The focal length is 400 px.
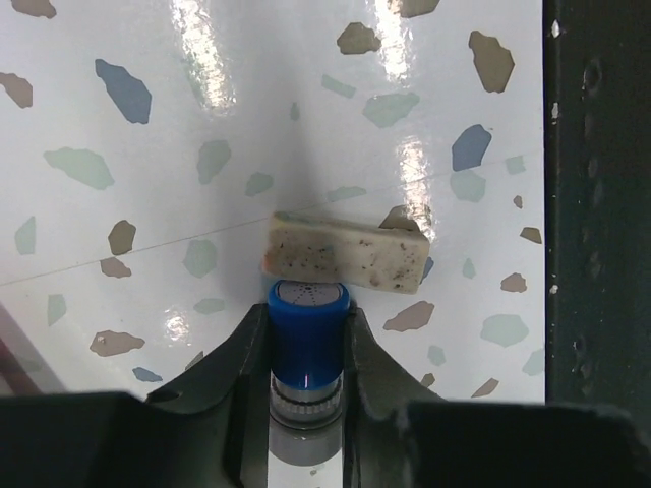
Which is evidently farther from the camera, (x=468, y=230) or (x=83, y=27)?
(x=468, y=230)

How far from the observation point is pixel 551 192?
13.7 centimetres

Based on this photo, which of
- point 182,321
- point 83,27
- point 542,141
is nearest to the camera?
point 83,27

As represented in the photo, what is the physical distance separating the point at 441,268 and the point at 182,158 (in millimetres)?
98

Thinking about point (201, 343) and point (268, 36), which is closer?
point (268, 36)

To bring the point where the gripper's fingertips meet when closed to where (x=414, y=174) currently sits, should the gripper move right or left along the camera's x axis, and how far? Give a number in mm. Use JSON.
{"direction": "right", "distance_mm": 36}

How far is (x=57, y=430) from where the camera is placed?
32mm

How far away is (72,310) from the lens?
146mm

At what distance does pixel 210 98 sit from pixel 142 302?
78 millimetres

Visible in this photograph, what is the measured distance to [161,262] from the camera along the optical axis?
140 millimetres

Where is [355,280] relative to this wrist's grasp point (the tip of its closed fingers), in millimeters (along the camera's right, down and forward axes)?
(16, -13, -14)

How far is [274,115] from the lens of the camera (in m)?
0.12

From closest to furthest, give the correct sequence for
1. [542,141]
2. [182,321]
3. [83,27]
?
[83,27], [542,141], [182,321]

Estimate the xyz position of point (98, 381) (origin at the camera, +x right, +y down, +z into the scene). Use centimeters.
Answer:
(-9.6, 5.5, 16.0)

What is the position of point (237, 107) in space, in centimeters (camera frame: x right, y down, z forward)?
(-2.9, -4.2, 11.9)

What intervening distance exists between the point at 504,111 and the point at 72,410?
132 millimetres

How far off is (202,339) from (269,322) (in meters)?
0.04

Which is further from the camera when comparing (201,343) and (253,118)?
(201,343)

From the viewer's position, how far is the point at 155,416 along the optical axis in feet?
0.14

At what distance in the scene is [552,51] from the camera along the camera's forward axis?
0.384 feet

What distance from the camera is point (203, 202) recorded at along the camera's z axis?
0.13 metres

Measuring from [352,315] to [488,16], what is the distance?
9.8 centimetres

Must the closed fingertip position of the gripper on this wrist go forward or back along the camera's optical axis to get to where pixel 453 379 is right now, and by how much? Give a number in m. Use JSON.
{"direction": "forward", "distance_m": 0.024}

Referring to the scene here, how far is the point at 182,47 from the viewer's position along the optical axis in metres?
0.11

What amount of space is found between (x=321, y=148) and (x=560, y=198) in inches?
3.34

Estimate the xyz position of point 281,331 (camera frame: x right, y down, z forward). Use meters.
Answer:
(-0.016, 0.027, 0.127)

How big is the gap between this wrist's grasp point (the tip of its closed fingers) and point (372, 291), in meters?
0.03
